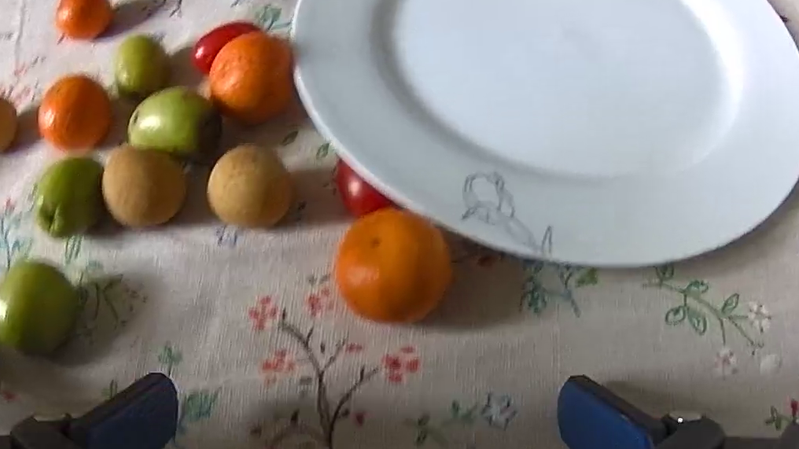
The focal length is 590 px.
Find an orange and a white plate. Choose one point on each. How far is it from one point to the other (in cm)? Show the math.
Orange: pixel (395, 272), depth ≈ 15.4 cm
White plate: pixel (552, 74), depth ≈ 20.3 cm
Difference in the image plane ≈ 9.3 cm
Depth difference = 20.3 - 15.4 = 4.9 cm
Distance = sqrt(difference in the image plane^2 + depth difference^2) = sqrt(9.3^2 + 4.9^2) = 10.5 cm
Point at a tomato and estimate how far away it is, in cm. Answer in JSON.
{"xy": [207, 49], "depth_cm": 21.9}
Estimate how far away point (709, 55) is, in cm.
19.9
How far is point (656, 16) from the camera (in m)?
0.212
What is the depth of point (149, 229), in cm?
19.7
